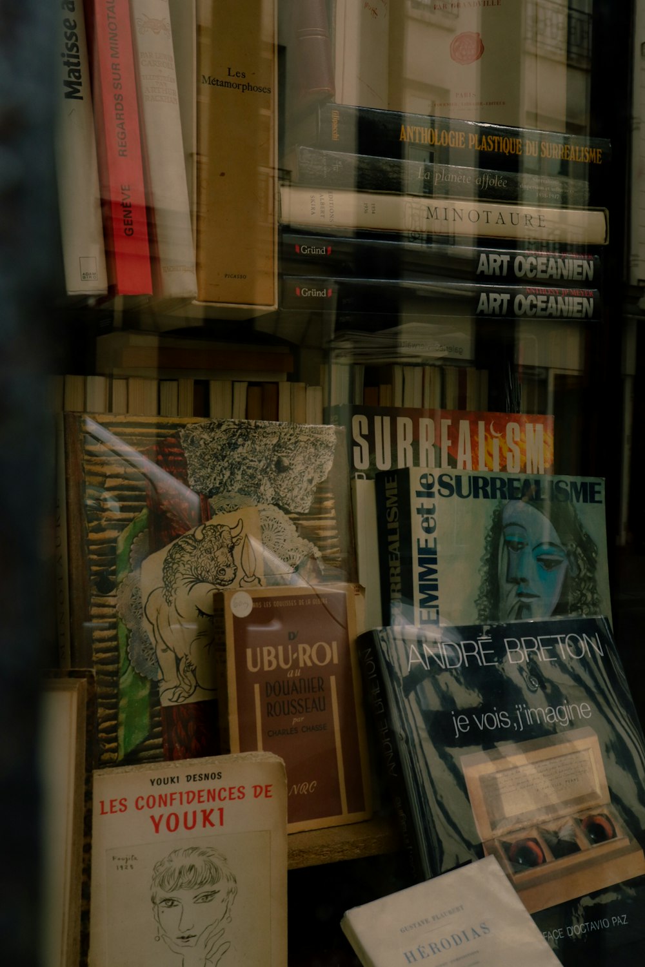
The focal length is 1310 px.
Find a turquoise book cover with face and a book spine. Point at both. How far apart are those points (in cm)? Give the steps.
Turquoise book cover with face: at (490, 547), depth ≈ 122.0 cm
Book spine: at (440, 216), depth ≈ 124.3 cm
Gap across the image ≈ 31.7 cm
Depth gap = 124.3 − 122.0 = 2.3 cm
Distance = √(gap across the image² + depth gap²) = √(31.7² + 2.3²) = 31.8 cm
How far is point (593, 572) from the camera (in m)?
1.28
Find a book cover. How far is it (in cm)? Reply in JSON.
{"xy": [188, 553], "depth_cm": 111.1}
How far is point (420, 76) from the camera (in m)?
1.25
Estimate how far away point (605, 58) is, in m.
1.33
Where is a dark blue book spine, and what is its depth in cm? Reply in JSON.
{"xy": [431, 259], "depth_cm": 124.2}
